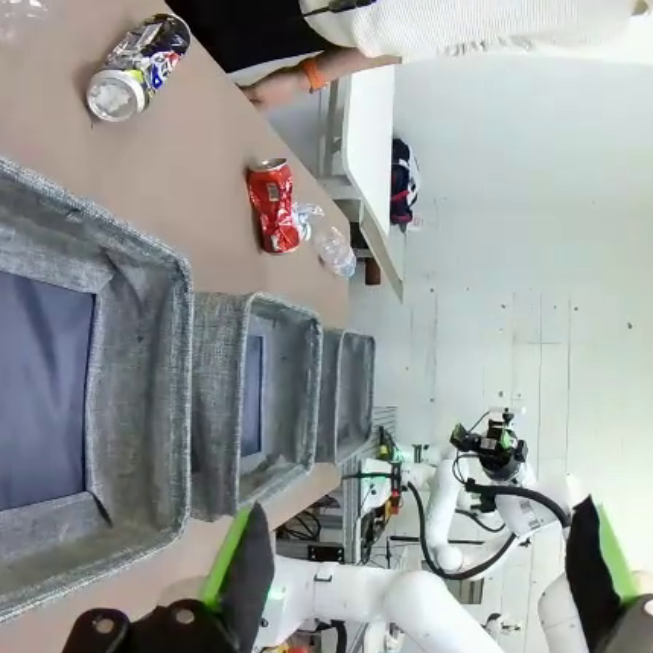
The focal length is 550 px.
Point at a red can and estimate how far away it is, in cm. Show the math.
Position in the image: (270, 175)
Edges: (256, 208), (293, 204)
Span in the image = √((293 - 256)² + (208 - 204)²) = 37 px
Actual span ≈ 4.9 cm
Distance from the camera = focal length · actual span / span in the image = 550 · 4.9 / 37 = 72.8 cm
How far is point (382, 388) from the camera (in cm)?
350.6
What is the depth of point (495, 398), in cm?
340.9
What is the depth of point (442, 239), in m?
3.511
